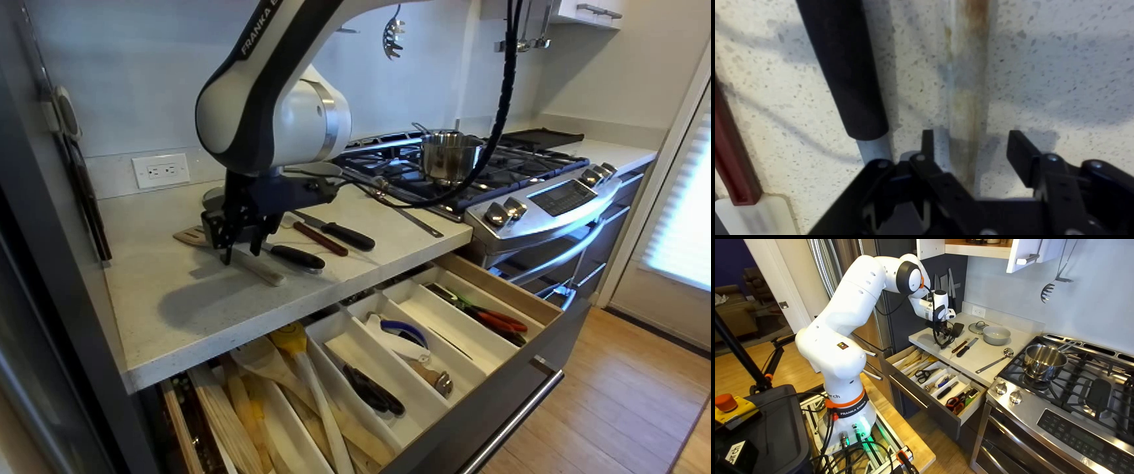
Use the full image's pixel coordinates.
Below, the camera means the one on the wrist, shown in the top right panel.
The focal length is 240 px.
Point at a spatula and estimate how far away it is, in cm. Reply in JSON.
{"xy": [845, 74], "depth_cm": 12.0}
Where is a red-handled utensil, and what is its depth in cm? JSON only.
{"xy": [731, 156], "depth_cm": 15.4}
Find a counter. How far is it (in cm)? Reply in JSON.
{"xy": [1091, 19], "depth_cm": 13.9}
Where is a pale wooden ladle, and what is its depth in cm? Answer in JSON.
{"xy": [967, 94], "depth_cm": 14.7}
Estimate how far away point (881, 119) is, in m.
0.15
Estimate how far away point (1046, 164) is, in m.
0.12
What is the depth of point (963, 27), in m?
0.12
